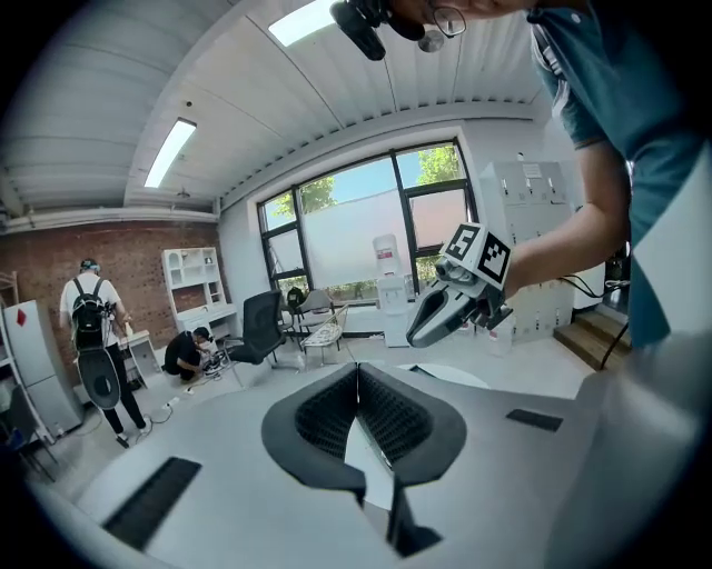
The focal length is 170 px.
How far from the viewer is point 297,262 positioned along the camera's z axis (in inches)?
137.53

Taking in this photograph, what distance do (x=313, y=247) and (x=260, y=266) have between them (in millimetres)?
1323

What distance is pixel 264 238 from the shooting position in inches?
141.62

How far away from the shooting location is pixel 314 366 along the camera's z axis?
2124 mm

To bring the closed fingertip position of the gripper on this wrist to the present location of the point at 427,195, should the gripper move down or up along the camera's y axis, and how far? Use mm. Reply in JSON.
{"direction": "up", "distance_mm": 1544}

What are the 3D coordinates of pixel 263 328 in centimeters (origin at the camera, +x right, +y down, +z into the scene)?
(-100.5, 50.6, 163.2)

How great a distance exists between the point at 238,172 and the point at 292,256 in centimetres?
215.5

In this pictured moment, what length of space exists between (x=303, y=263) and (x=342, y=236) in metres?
1.02

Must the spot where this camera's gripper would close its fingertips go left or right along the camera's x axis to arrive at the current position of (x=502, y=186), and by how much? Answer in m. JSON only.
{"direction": "right", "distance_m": 1.767}

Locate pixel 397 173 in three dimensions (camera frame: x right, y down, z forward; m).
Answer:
(0.715, -1.894, 2.619)

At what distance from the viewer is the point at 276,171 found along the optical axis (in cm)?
280.6

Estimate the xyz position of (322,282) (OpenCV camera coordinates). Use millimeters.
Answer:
(-721, 30, 3424)

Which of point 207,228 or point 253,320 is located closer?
point 253,320

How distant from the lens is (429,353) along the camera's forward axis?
81.19 inches

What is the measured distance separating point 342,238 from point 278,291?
1.74 m

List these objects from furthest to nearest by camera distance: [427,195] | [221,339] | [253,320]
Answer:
[221,339], [427,195], [253,320]

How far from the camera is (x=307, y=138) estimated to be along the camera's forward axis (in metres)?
2.36

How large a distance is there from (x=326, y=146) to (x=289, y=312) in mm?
3028

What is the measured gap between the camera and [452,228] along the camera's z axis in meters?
2.57

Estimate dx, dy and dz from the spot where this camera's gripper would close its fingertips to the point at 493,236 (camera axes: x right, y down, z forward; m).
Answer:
(0.171, -0.113, 0.071)

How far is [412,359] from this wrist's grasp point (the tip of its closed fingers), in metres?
2.22

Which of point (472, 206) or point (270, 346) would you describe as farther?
point (472, 206)

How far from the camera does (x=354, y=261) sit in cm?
314.6

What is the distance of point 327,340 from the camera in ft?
5.36

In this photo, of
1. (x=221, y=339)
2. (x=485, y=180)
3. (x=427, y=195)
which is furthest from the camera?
(x=221, y=339)

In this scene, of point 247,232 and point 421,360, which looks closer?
point 421,360

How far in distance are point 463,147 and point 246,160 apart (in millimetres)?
3885
